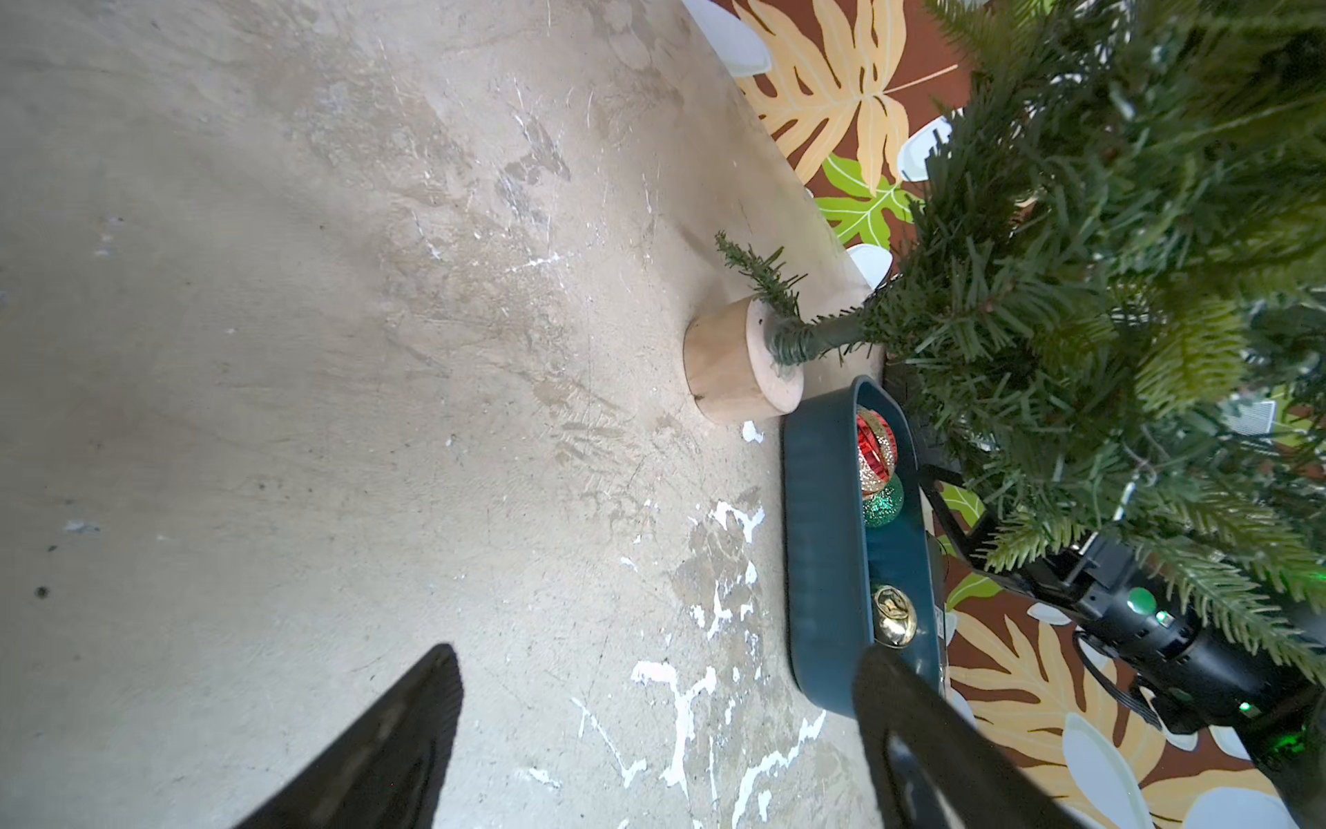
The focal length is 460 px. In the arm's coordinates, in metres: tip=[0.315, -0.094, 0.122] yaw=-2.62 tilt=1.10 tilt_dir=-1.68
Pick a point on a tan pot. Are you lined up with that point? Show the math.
Tan pot: at (740, 366)
Spot straight below the gripper: (426, 635)
Error right in the picture ≈ 0.145 m
Error up in the picture ≈ 0.131 m
Picture right, in the arm's axes = (cos(yaw), sin(yaw)) = (cos(-2.62), sin(-2.62)) = (-0.867, -0.498)
Picture up, in the arm's axes = (-sin(yaw), cos(yaw)) = (0.498, -0.867)
Move = error right · picture right + error up · picture up = 0.145 · (-0.867, -0.498) + 0.131 · (0.498, -0.867) = (-0.060, -0.186) m
New position = tip + move = (0.315, -0.094) + (-0.060, -0.186) = (0.255, -0.280) m
Distance to move = √((-0.060)² + (-0.186)²) = 0.195 m
Lined up (within 0.02 m)? 0.195 ≥ 0.02, so no
